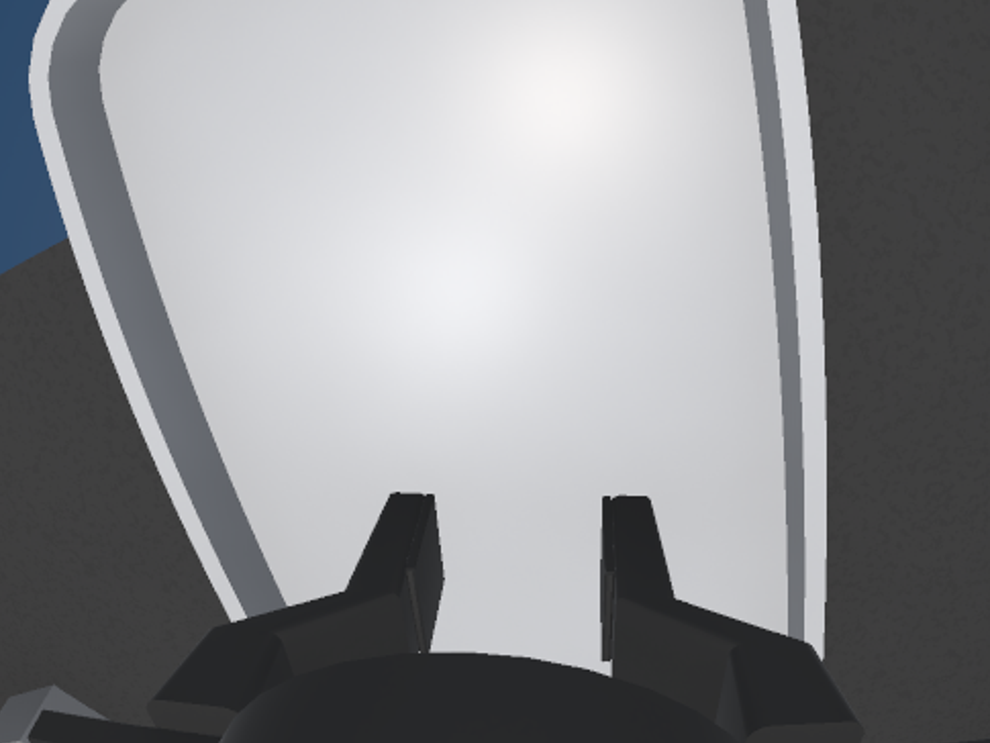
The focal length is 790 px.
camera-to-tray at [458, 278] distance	11.7 cm
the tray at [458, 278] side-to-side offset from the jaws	Left by 0.8 cm
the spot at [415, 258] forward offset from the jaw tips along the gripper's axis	1.0 cm
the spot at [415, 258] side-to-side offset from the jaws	Left by 1.5 cm
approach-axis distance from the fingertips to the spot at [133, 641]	0.8 cm
